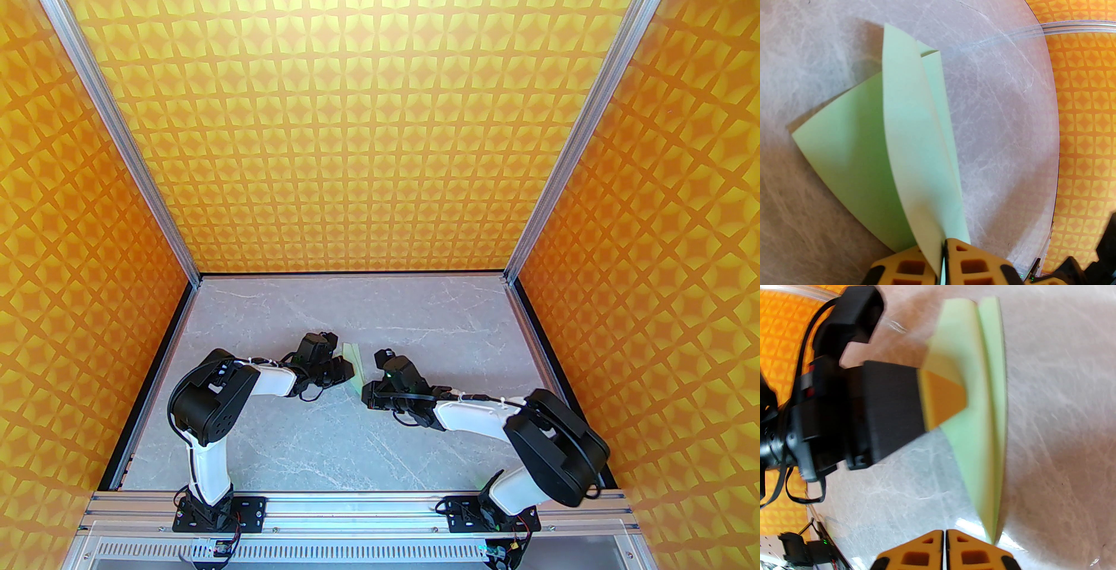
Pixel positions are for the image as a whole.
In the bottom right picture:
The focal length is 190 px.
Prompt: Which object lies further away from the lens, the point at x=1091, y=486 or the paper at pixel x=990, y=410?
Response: the paper at pixel x=990, y=410

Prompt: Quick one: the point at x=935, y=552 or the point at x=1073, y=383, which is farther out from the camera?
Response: the point at x=1073, y=383

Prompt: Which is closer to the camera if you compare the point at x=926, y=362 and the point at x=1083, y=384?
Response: the point at x=1083, y=384

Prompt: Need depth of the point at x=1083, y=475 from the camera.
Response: 3.2 inches

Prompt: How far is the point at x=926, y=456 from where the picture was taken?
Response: 6.3 inches

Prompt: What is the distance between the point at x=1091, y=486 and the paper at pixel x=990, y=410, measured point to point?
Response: 3.3 inches

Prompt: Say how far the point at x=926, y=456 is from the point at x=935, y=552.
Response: 4.0 inches

